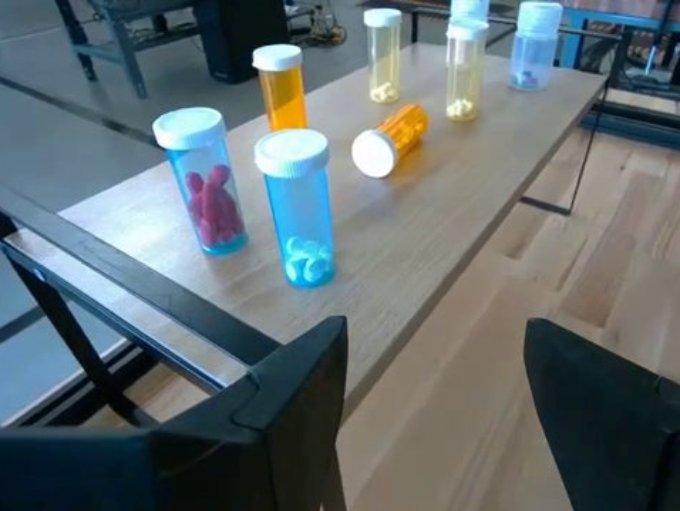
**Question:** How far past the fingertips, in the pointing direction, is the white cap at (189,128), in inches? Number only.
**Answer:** 3.8

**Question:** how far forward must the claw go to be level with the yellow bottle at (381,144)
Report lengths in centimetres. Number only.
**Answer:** 17.1

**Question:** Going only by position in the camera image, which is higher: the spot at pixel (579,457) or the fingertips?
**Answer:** The fingertips.

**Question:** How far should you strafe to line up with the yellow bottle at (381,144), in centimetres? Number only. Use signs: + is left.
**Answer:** 2.2

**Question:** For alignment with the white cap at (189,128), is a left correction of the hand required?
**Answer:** Yes.

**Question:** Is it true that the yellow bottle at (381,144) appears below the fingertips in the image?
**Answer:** No.

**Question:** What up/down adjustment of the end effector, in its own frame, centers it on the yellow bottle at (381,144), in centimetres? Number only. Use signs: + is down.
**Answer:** -2.8

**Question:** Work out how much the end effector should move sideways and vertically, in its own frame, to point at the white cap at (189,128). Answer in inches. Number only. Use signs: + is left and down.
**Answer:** [3.8, -1.6]

